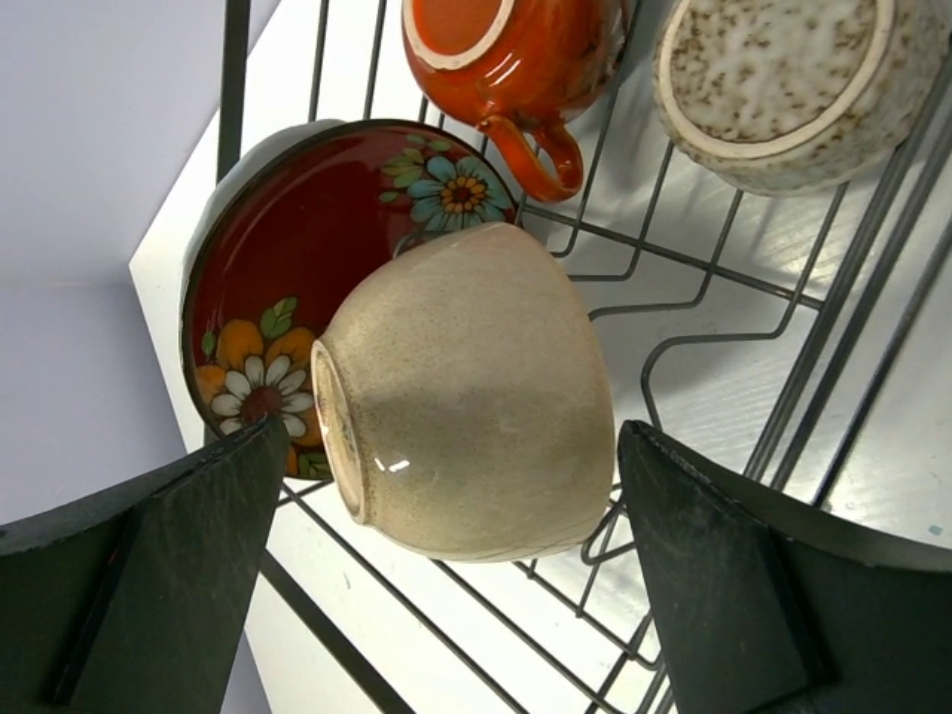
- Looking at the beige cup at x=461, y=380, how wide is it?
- 8.2 centimeters.
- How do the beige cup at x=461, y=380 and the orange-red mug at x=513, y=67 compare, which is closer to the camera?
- The beige cup.
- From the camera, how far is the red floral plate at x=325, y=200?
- 21.5 centimeters.
